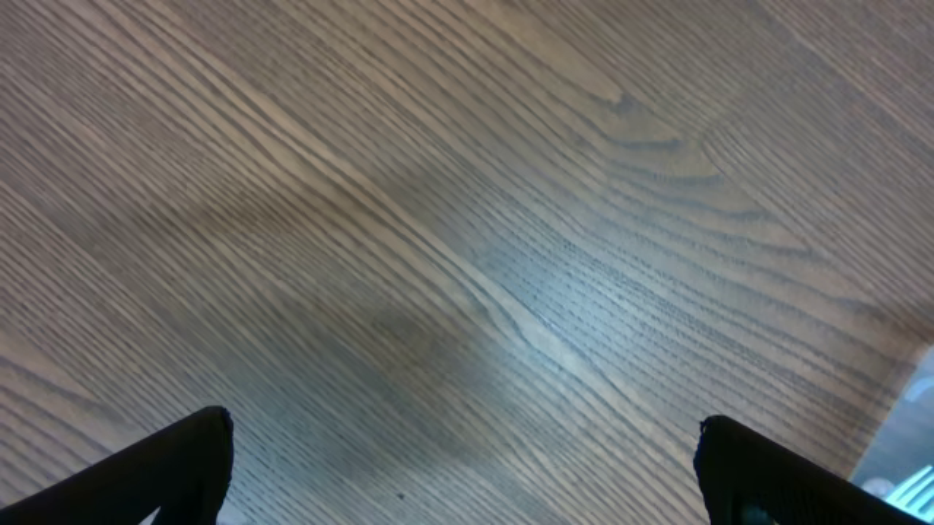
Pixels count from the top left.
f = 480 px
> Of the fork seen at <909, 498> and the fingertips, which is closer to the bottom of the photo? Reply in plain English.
The fork seen at <909, 498> is nearer the bottom of the photo than the fingertips.
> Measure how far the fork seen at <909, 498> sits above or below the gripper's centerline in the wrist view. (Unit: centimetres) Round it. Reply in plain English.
Looking through the wrist camera, the vertical separation between the gripper's forward line and the fork seen at <909, 498> is 15 cm down.
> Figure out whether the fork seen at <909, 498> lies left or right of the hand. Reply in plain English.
Measured against the claw, the fork seen at <909, 498> lies right.
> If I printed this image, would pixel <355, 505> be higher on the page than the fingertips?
No.
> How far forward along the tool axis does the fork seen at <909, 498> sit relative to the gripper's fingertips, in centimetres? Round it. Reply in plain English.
The gripper's remaining advance to be level with the fork seen at <909, 498> is 10 cm.
